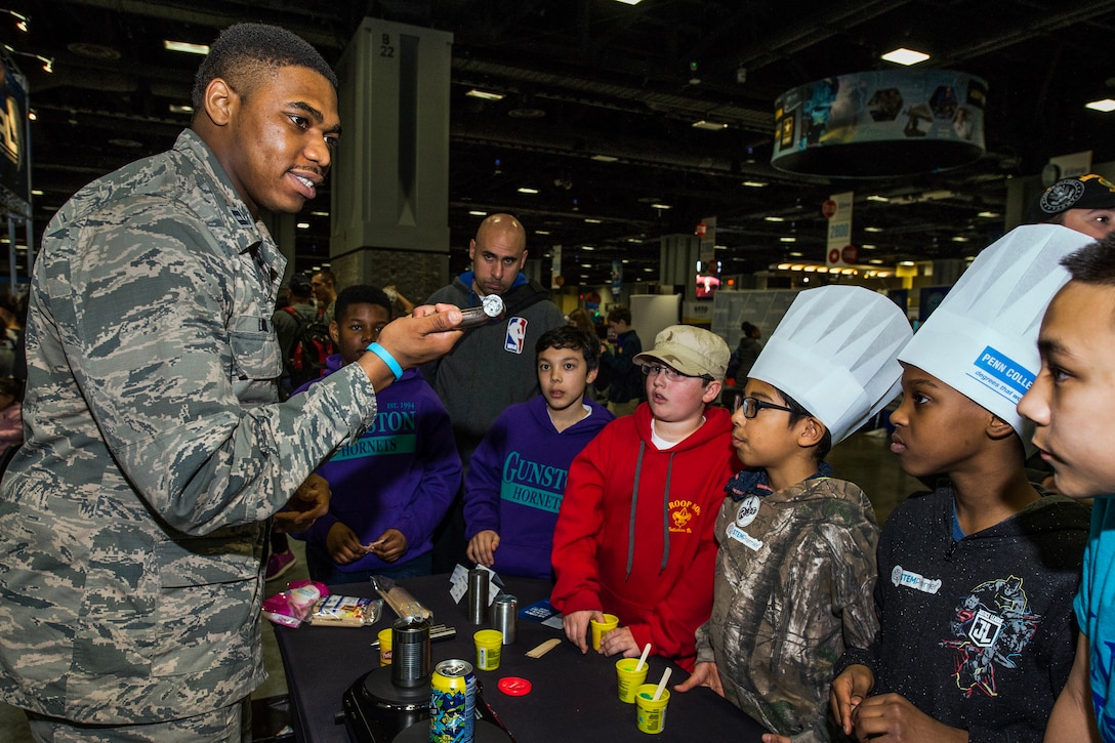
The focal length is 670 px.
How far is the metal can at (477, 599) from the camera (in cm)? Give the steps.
Edge pixels: (479, 566), (477, 625)
True size ≈ 16.3 cm
Size in the image = √((479 - 477)² + (625 - 566)²) = 59 px
Distance from the camera = focal length × true size / size in the image = 670 × 16.3 / 59 = 185.1 cm
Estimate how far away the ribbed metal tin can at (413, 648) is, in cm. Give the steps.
Edge pixels: (410, 616), (410, 688)
True size ≈ 14.7 cm
Size in the image = 688 - 616 = 72 px
Distance from the camera = focal length × true size / size in the image = 670 × 14.7 / 72 = 136.8 cm
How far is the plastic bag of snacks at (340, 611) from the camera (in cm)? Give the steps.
Edge pixels: (311, 609), (381, 613)
True size ≈ 19.1 cm
Size in the image = √((381 - 311)² + (613 - 609)²) = 70 px
Distance from the camera = focal length × true size / size in the image = 670 × 19.1 / 70 = 182.8 cm
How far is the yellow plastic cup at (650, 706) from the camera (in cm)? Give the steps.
Edge pixels: (653, 683), (653, 734)
True size ≈ 10.1 cm
Size in the image = 734 - 683 = 51 px
Distance from the camera = focal length × true size / size in the image = 670 × 10.1 / 51 = 132.7 cm
